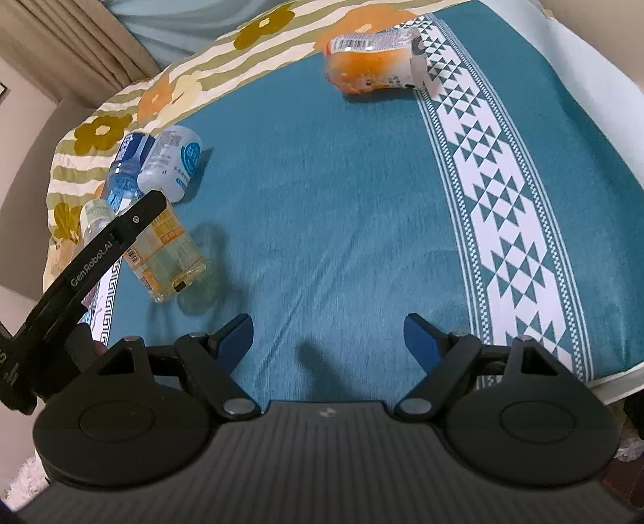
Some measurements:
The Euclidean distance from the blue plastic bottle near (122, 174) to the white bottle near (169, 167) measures 12cm.
